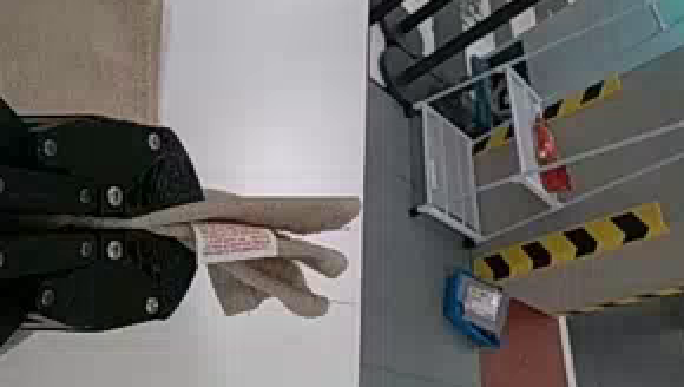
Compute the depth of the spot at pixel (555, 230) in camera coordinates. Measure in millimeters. 2022 mm
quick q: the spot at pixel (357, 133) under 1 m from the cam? yes
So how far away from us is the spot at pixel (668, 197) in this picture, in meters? 1.742 m
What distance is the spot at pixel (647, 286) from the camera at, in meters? 2.235 m
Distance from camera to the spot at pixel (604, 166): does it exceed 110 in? no
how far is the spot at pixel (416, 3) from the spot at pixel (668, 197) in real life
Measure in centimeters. 162.0 cm
